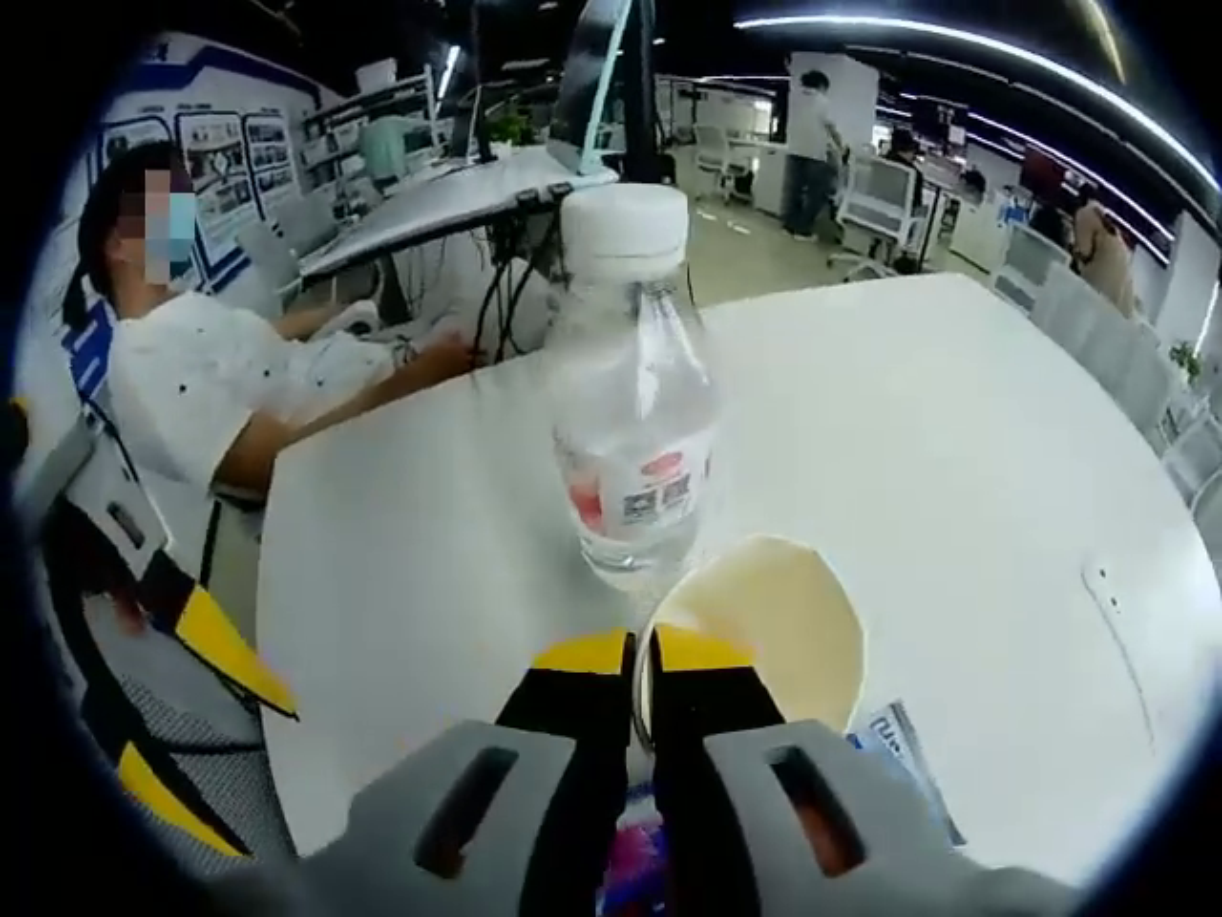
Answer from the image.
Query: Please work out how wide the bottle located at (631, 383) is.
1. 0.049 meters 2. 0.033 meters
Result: 1. 0.049 meters
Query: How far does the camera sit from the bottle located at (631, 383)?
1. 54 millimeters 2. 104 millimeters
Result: 2. 104 millimeters
